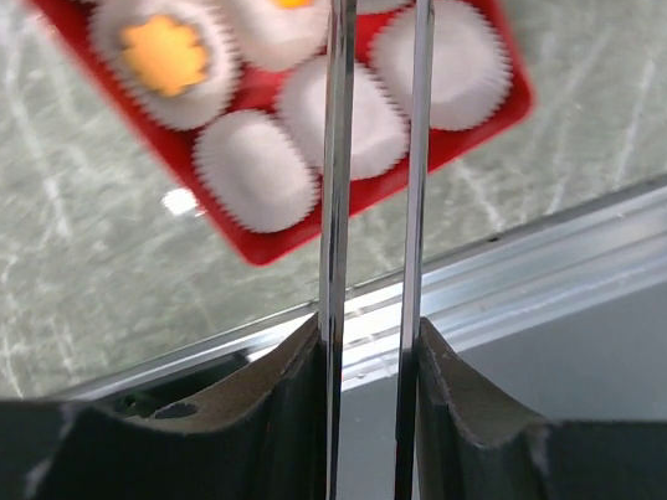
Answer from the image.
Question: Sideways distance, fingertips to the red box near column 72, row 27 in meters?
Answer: left 0.164 m

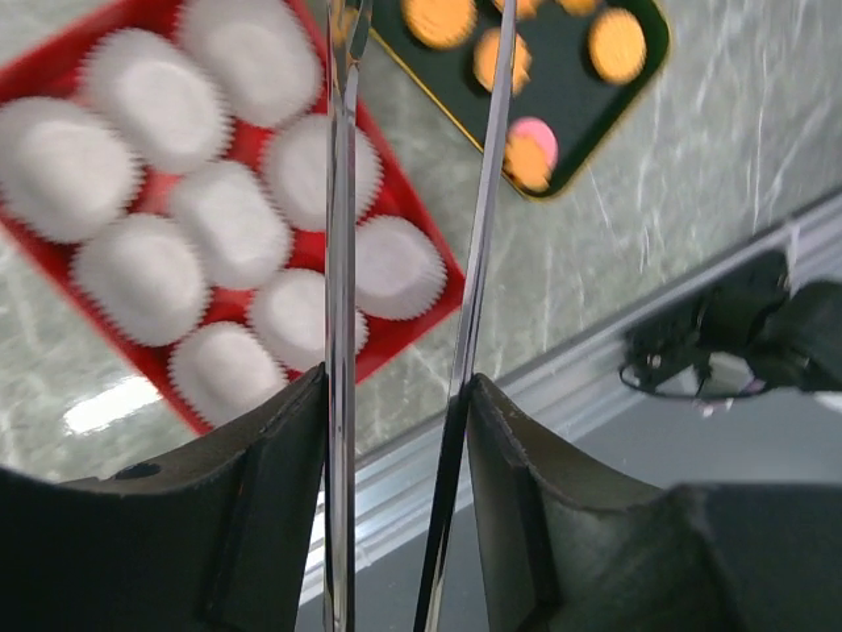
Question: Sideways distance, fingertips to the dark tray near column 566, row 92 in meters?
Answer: right 0.118 m

